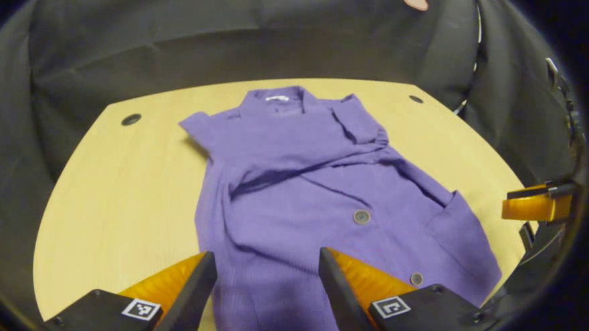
1. How much extra distance from the camera does the surface at (267, 128) have compared with the surface at (330, 243)?
My estimate is 5.5 in.
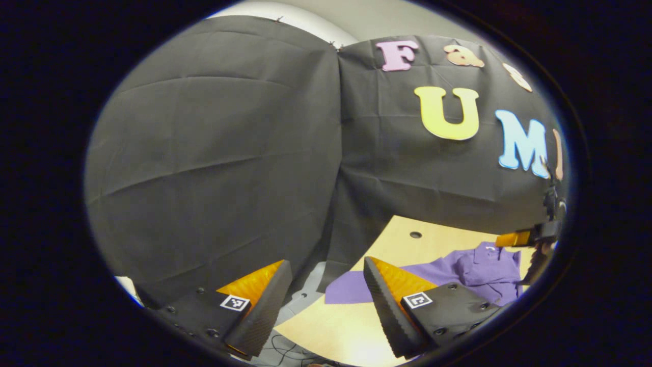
2. How much extra distance from the camera does the surface at (326, 310) have compared with the surface at (393, 290)?
My estimate is 8.9 in.
